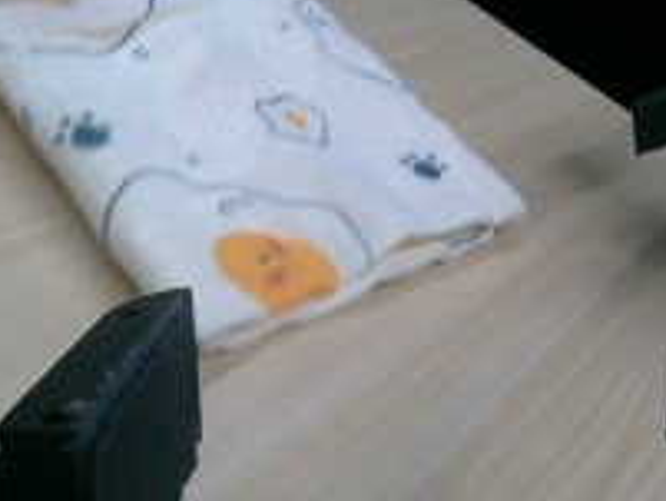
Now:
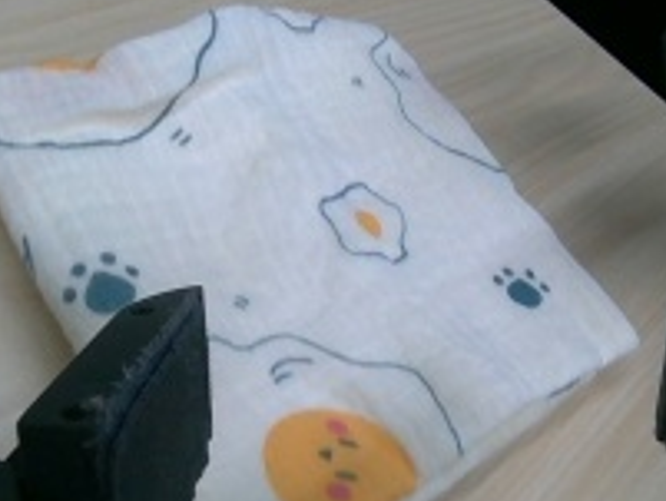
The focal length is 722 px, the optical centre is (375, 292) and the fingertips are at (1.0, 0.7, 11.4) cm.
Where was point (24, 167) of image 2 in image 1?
[21, 63]
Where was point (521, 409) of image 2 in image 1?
[423, 239]
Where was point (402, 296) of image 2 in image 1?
[324, 165]
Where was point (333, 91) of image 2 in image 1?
[264, 32]
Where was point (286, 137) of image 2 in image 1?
[226, 58]
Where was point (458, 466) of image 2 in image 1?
[371, 272]
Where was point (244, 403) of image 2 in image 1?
[196, 221]
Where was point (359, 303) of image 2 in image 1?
[288, 167]
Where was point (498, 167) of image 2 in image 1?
[403, 87]
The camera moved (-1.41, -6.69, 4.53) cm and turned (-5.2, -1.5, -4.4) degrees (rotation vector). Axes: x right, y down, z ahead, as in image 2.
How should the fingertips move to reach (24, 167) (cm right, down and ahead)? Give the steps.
In image 1: (21, 63)
Lens distortion: small
Corrected for the turn = (21, 63) rotated by (5.2, 1.5, 4.4) degrees = (54, -35)
Disparity in y = -35 - 167 = -202 px
Pixels from centre = -35 - 292 = -327 px
Depth = (focal length * move down - pixels from centre * move ahead) / disparity = (722 * (-6.69) - (-327) * 4.53) / (-202) = (-4830.18 - (-1481.31)) / (-202) = -3348.87 / (-202) = 16.6 cm
Right of the camera = (x - centre x) * depth / focal length = (24 - 375) * 16.6 / 722 = -8.1 cm
Down from the camera = (y - centre y) * depth / focal length = (167 - 292) * 16.6 / 722 = -2.9 cm
From the fingertips = (right, down, depth) - fingertips = (-8.1, -2.9, 16.6) - (1.0, 0.7, 11.4) = (-9.1, -3.6, 5.2) cm
If I closed now, would that point be between the fingertips? no
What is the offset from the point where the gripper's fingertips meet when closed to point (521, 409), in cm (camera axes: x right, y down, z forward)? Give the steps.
In image 1: (423, 239)
Lens distortion: small
Corrected for the turn = (423, 239) rotated by (5.2, 1.5, 4.4) degrees = (449, 177)
Disparity in y = 177 - 409 = -232 px
Pixels from centre = 177 - 292 = -115 px
Depth = (focal length * move down - pixels from centre * move ahead) / disparity = (722 * (-6.69) - (-115) * 4.53) / (-232) = (-4830.18 - (-520.95)) / (-232) = -4309.23 / (-232) = 18.6 cm
Right of the camera = (x - centre x) * depth / focal length = (521 - 375) * 18.6 / 722 = 3.8 cm
Down from the camera = (y - centre y) * depth / focal length = (409 - 292) * 18.6 / 722 = 3.0 cm
From the fingertips = (right, down, depth) - fingertips = (3.8, 3.0, 18.6) - (1.0, 0.7, 11.4) = (2.8, 2.3, 7.2) cm
If I closed now, would that point be between the fingertips? no
